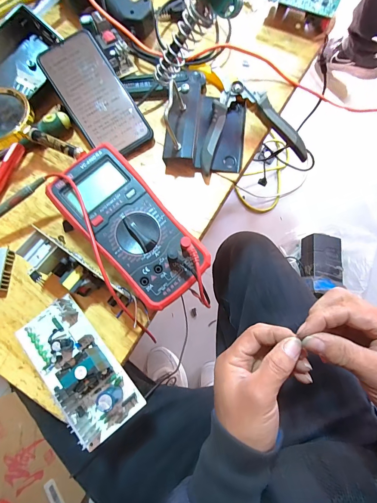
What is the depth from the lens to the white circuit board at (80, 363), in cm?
28.0
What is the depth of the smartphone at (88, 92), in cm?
35.3
